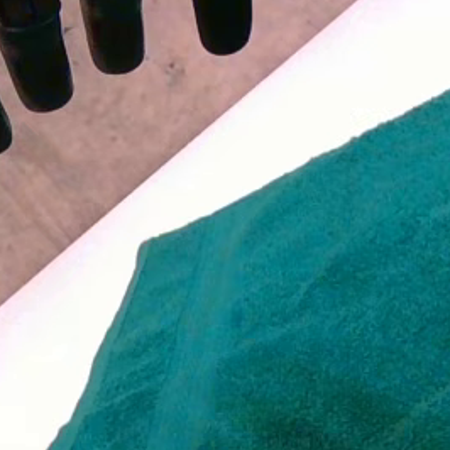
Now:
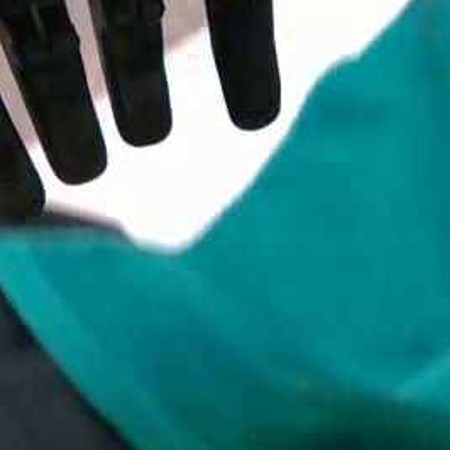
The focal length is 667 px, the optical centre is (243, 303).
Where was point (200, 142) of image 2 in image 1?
[46, 369]
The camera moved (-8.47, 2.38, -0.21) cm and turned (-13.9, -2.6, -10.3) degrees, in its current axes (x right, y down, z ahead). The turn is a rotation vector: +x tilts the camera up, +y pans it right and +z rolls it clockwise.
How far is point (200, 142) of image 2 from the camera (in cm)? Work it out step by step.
In image 1: (46, 369)
Lens distortion: small
With the camera's turn undone = (46, 369) rotated by (13.9, 2.6, 10.3) degrees = (82, 174)
Disparity in x = 82 − 200 = -118 px
Pixels from centre = 82 − 243 = -161 px
Depth = (focal length × move right − pixels from centre × move ahead) ÷ disparity = (667 × (-8.47) − (-161) × (-0.21)) ÷ (-118) = (-5649.49 − 33.81) ÷ (-118) = -5683.3 ÷ (-118) = 48.2 cm
